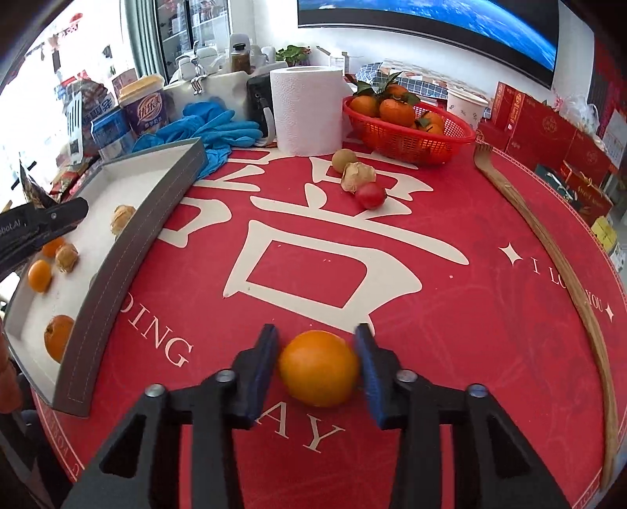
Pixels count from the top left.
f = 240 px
1. Give me the direct distance from the kiwi near 344,159 to the red tomato near 370,195.
~5 cm
2. does the paper towel roll near 308,110 sit further than 8.9 cm away from the lens
(Y/N)
Y
3. How far is the physalis near 357,176 to the red bench cloth near 451,352?
~15 cm
